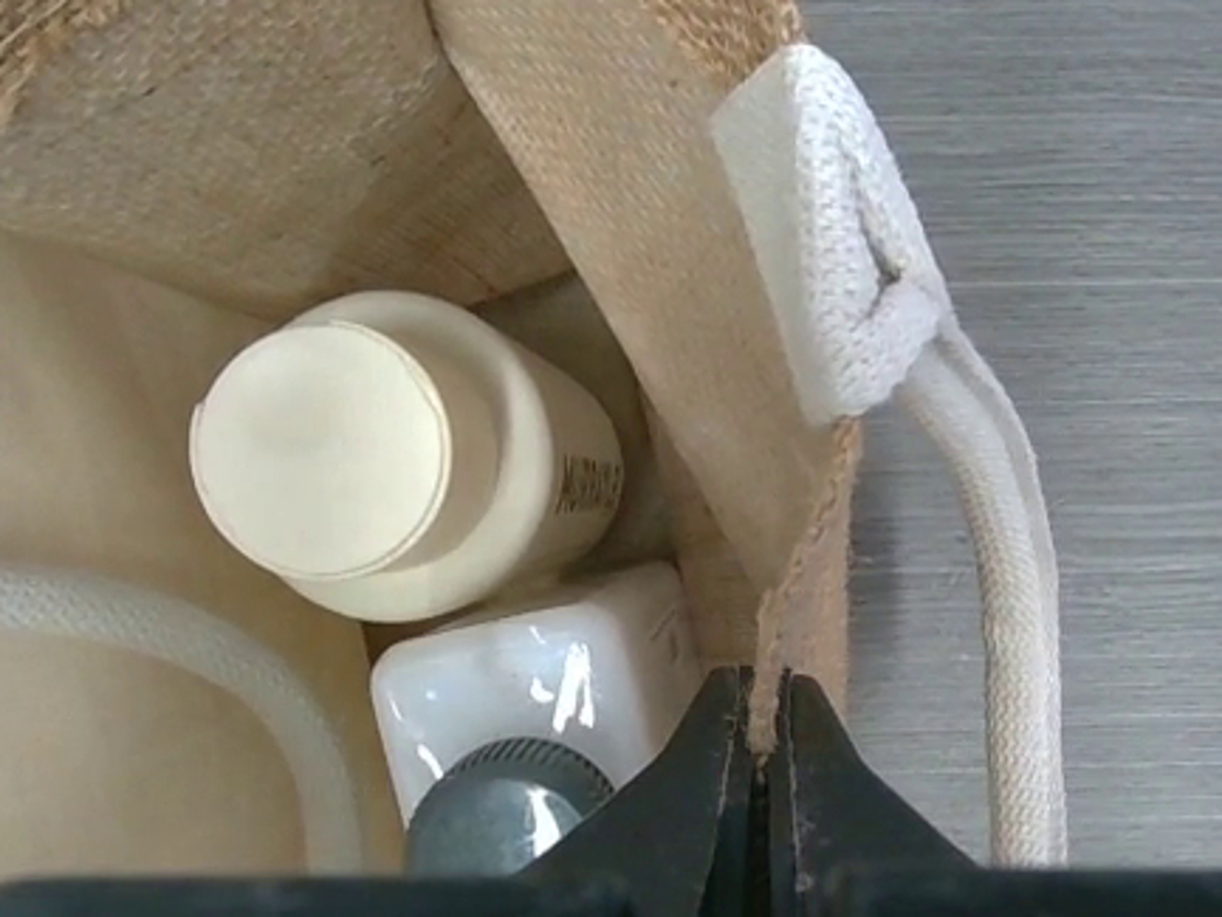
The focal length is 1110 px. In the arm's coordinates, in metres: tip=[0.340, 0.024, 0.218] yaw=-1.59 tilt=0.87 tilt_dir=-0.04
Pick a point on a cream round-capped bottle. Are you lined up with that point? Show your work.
Cream round-capped bottle: at (371, 452)
Going straight down, the gripper lands at: (757, 614)
Error right in the image ≈ -0.069 m
Error up in the image ≈ 0.038 m
Image right, in the arm's axes = (cos(yaw), sin(yaw)) = (cos(-1.59), sin(-1.59)) = (-0.019, -1.000)
Image up, in the arm's axes = (-sin(yaw), cos(yaw)) = (1.000, -0.019)
Move = error right · image right + error up · image up = -0.069 · (-0.019, -1.000) + 0.038 · (1.000, -0.019) = (0.039, 0.068) m
Target = tip + move = (0.340, 0.024) + (0.039, 0.068) = (0.379, 0.092) m
Length of the move = √(0.039² + 0.068²) = 0.078 m
Lined up (within 0.02 m)? 0.078 ≥ 0.02, so no
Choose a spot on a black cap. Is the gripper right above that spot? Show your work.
Black cap: at (489, 816)
Going straight down, the gripper lands at: (757, 614)
Error right in the image ≈ -0.043 m
Error up in the image ≈ -0.022 m
Image right, in the arm's axes = (cos(yaw), sin(yaw)) = (cos(-1.59), sin(-1.59)) = (-0.019, -1.000)
Image up, in the arm's axes = (-sin(yaw), cos(yaw)) = (1.000, -0.019)
Move = error right · image right + error up · image up = -0.043 · (-0.019, -1.000) + (-0.022) · (1.000, -0.019) = (-0.021, 0.043) m
Target = tip + move = (0.340, 0.024) + (-0.021, 0.043) = (0.319, 0.067) m
Length of the move = √((-0.021)² + 0.043²) = 0.048 m
Lined up (within 0.02 m)? 0.048 ≥ 0.02, so no
